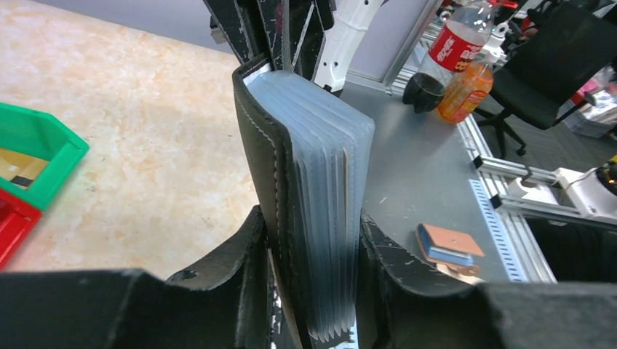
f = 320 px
the green bin at (x=40, y=156) depth (from camera) (centimetres) = 47.0
extra depth of the spot at (x=602, y=91) over the spot at (x=598, y=198) (centimetres) = 213.8
the spot at (x=108, y=137) z distance from camera (centimetres) = 53.0
measured depth of the spot at (x=545, y=150) (centimetres) = 274.7
the spot at (x=241, y=36) / the green bin at (x=40, y=156) distance (centimetres) = 50.5
the spot at (x=241, y=36) camera range (centimetres) = 14.2
camera-to-spot at (x=313, y=14) distance (centimetres) = 17.6
the spot at (x=552, y=291) depth estimate (centimetres) = 3.2
